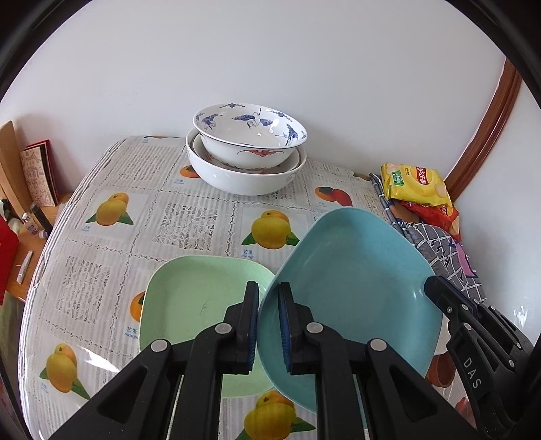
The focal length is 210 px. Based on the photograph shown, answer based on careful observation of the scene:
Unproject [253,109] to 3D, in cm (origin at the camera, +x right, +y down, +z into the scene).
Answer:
(-2.6, -23.9, 34.4)

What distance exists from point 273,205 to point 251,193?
44 mm

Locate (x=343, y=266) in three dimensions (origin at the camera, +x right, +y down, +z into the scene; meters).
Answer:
(0.057, 0.023, 0.147)

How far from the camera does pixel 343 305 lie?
0.136m

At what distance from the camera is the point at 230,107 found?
0.328m

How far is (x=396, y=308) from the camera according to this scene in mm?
142

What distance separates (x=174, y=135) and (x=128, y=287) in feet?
1.133

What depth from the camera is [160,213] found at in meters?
0.267

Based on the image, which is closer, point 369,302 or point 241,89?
point 369,302

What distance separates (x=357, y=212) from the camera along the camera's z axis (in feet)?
0.488

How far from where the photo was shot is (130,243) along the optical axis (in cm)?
22.8

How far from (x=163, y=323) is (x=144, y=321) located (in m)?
0.028

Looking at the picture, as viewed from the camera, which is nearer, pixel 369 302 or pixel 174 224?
pixel 369 302

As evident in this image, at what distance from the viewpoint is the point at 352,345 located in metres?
0.071

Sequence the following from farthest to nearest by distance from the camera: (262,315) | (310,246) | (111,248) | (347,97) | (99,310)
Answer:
(347,97), (111,248), (99,310), (310,246), (262,315)

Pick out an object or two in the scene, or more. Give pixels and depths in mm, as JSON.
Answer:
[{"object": "square teal plate", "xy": [351, 287], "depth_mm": 143}, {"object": "light green square plate", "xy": [199, 301], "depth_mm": 205}, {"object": "fruit-print tablecloth", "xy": [182, 223], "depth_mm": 267}]

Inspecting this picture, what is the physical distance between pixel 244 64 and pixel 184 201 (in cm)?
28.4

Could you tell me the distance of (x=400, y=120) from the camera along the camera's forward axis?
37.4cm
